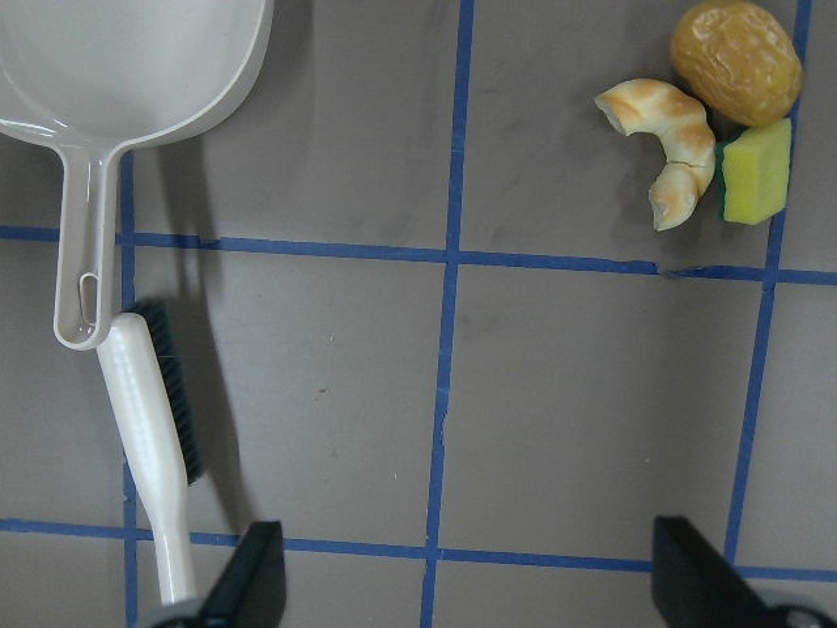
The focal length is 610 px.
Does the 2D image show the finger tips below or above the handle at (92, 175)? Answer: below
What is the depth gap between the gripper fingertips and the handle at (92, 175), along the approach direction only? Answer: 237 mm
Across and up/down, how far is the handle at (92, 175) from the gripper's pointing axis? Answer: left by 223 mm, then up by 123 mm
